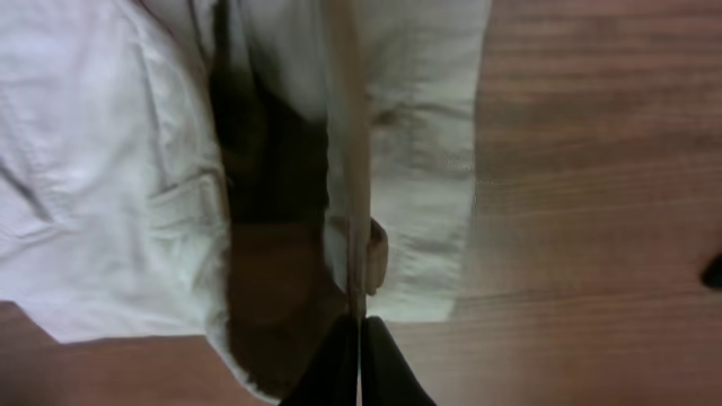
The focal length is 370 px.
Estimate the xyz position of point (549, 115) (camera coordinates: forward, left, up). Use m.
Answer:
(0.163, -0.086, 0.039)

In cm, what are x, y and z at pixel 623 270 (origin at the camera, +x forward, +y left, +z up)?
(19.9, -14.6, -3.8)

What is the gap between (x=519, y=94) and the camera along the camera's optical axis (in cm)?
16.0

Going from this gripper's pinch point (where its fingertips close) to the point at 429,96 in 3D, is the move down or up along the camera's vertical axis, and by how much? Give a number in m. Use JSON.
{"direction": "up", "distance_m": 0.082}

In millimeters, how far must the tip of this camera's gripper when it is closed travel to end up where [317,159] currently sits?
103

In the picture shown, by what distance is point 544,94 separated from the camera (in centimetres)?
15.9

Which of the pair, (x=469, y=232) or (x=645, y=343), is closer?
(x=469, y=232)

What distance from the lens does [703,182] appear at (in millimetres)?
171

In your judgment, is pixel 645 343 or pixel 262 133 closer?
pixel 262 133

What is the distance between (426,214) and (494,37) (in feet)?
0.29

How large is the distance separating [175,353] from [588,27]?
1.065 feet

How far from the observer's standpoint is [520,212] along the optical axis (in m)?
0.19

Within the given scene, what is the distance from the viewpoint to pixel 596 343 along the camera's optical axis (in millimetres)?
228

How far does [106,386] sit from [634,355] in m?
0.40

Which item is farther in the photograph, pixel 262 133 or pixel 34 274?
pixel 34 274

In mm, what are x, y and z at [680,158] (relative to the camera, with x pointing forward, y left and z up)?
(166, -148, 20)

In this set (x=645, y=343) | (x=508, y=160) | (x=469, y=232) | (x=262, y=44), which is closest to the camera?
(x=262, y=44)

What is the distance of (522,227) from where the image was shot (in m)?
0.19

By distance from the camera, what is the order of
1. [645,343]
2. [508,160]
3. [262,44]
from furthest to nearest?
[645,343] → [508,160] → [262,44]

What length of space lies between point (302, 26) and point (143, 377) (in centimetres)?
30.2

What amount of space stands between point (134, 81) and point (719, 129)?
26.0 cm

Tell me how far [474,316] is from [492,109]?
0.13m

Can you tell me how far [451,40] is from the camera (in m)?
0.15

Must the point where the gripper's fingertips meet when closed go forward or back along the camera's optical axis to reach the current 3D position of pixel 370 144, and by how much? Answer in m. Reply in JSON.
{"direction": "forward", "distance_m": 0.079}

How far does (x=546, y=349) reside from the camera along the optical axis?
0.23 metres

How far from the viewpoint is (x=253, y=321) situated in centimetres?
19.6

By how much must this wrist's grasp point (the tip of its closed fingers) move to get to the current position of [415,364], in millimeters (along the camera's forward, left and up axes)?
(160, -41, -79)
